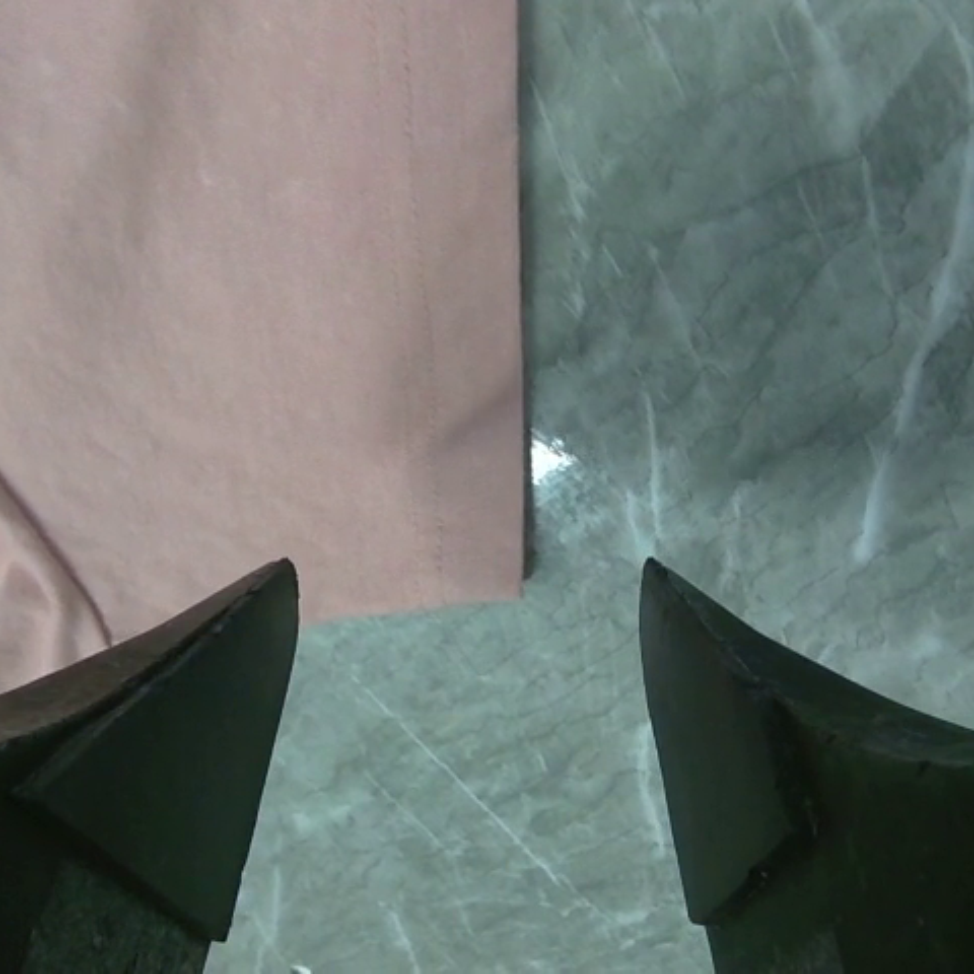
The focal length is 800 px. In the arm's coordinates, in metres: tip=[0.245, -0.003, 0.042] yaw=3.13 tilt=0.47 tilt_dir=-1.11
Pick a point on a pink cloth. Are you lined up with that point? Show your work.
Pink cloth: pixel (173, 258)
Going straight down, the gripper lands at: (503, 503)
Gap right in the image ≈ -0.072 m
Gap up in the image ≈ 0.051 m
Image right, in the arm's axes = (cos(yaw), sin(yaw)) = (cos(3.13), sin(3.13)) = (-1.000, 0.012)
Image up, in the arm's axes = (-sin(yaw), cos(yaw)) = (-0.012, -1.000)
Move = gap right × image right + gap up × image up = -0.072 × (-1.000, 0.012) + 0.051 × (-0.012, -1.000) = (0.071, -0.052) m
Target = tip + move = (0.245, -0.003) + (0.071, -0.052) = (0.316, -0.055) m
Length of the move = √(0.071² + (-0.052)²) = 0.088 m
Lined up (within 0.02 m)? 0.088 ≥ 0.02, so no
